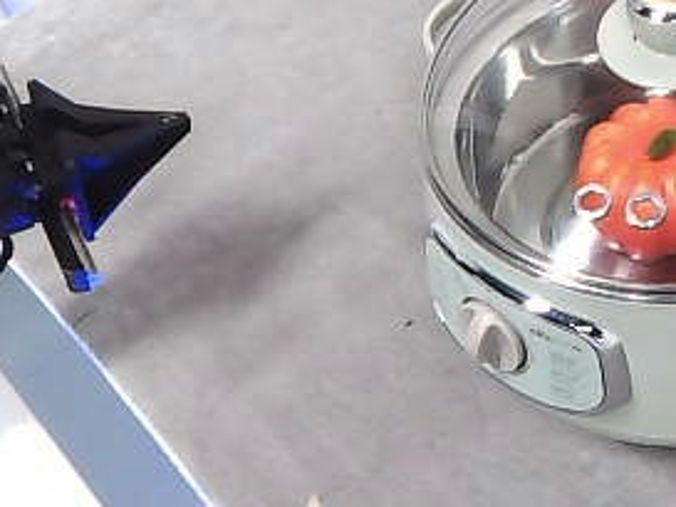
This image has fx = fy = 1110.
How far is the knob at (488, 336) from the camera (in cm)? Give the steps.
True span ~ 3.7 cm
Endpoints: (461, 310), (519, 367)
Apparent span = sqrt((519 - 461)**2 + (367 - 310)**2) = 81 px
Distance = focal length * true span / apparent span = 1110 * 3.7 / 81 = 50.7 cm
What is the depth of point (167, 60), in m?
0.830
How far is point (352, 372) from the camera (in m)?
0.626
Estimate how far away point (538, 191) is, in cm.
61.0
